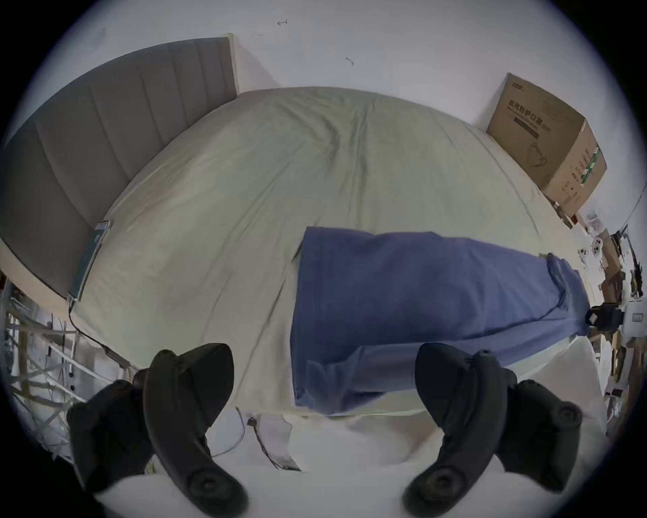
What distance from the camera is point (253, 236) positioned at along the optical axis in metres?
0.206

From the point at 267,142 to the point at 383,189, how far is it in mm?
247

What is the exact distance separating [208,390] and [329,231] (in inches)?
7.10

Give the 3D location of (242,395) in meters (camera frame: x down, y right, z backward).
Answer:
(0.112, -0.067, -0.123)

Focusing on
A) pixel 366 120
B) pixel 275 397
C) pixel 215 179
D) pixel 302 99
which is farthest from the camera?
pixel 302 99

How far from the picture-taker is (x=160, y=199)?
241 mm

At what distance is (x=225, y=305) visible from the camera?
162 mm

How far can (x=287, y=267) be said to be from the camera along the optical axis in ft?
0.614

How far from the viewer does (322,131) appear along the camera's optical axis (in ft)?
1.187

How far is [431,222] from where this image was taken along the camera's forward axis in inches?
9.27

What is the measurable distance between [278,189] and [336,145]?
169 mm

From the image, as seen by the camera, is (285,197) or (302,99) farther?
(302,99)

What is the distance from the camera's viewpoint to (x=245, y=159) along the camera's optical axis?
29.5 cm

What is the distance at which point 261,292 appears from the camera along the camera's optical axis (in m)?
0.172

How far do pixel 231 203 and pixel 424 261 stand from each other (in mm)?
248

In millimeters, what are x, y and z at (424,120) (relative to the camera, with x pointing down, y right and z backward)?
(-508, 372, -522)

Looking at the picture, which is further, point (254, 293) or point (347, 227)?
point (347, 227)

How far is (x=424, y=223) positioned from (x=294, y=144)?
27.3 cm

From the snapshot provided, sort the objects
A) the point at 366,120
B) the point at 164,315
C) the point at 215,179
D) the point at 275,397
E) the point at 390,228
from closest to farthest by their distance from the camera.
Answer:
the point at 275,397 → the point at 164,315 → the point at 390,228 → the point at 215,179 → the point at 366,120

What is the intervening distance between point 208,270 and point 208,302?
0.036 metres

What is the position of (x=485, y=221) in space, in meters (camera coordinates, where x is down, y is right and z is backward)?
(-0.064, 0.277, -0.250)

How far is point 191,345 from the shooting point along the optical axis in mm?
139

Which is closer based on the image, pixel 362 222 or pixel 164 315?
pixel 164 315
